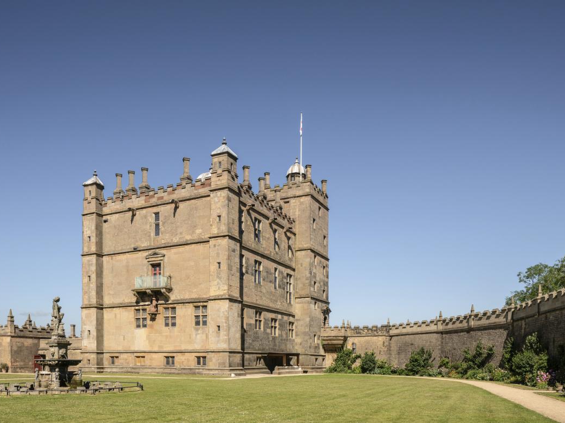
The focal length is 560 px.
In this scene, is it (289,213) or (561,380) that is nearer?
(561,380)

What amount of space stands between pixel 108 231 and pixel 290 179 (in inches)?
758

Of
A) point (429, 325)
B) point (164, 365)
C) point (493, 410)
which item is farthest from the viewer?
point (429, 325)

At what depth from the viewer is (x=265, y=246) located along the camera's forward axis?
1876 inches

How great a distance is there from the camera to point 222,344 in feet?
130

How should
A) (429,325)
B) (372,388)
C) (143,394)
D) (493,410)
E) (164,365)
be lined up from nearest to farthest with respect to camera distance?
(493,410), (143,394), (372,388), (164,365), (429,325)

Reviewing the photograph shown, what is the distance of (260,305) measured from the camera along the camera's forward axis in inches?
1792

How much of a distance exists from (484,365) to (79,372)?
30170mm

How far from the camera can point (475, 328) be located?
149 feet

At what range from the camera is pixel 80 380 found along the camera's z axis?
91.1 ft

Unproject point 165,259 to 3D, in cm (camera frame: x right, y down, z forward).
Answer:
(-918, 380, 4393)

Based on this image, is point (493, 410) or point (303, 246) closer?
point (493, 410)

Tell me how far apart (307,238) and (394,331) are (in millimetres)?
12274

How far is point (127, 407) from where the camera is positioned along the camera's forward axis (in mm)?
18642

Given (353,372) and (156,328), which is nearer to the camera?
(156,328)

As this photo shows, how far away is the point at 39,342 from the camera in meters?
54.0

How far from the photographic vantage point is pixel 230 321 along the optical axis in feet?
131

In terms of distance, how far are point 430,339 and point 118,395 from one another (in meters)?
34.4

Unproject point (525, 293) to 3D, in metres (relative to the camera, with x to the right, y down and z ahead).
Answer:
(32.12, 10.85, 74.74)

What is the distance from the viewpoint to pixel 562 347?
32.3m

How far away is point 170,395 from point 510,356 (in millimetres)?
26308

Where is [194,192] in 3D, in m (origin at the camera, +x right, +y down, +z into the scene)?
(-6.84, -1.48, 43.37)

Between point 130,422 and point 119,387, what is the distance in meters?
10.6
